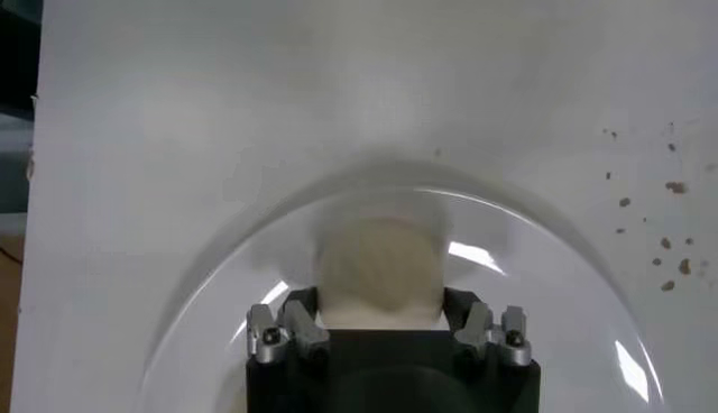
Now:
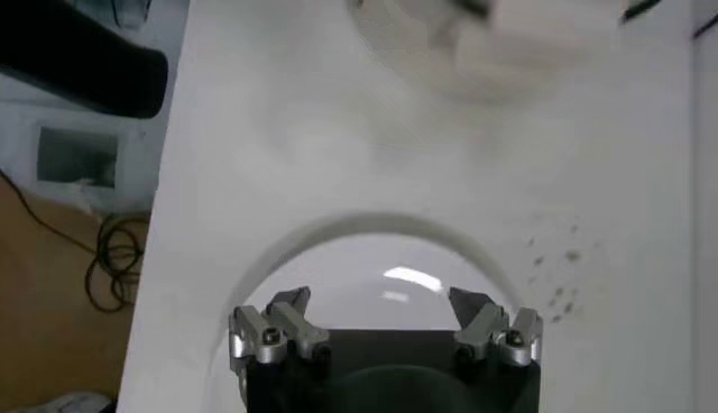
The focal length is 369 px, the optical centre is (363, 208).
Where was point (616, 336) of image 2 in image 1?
out of view
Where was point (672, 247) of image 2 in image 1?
out of view
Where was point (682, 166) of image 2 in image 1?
out of view
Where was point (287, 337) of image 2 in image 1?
on the gripper
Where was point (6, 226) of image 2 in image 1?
out of view
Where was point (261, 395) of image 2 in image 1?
on the gripper
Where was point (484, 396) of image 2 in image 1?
on the gripper
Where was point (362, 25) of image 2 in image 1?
out of view
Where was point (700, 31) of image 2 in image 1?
out of view
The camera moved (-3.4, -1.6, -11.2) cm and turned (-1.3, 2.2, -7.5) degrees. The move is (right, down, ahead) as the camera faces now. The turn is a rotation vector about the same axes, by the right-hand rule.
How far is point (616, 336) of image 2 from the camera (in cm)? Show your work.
Same point in image 1: out of view, so can't triangulate
Estimated depth ≈ 37.5 cm
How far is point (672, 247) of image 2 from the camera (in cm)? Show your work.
Same point in image 1: out of view, so can't triangulate
Estimated depth ≈ 39.0 cm
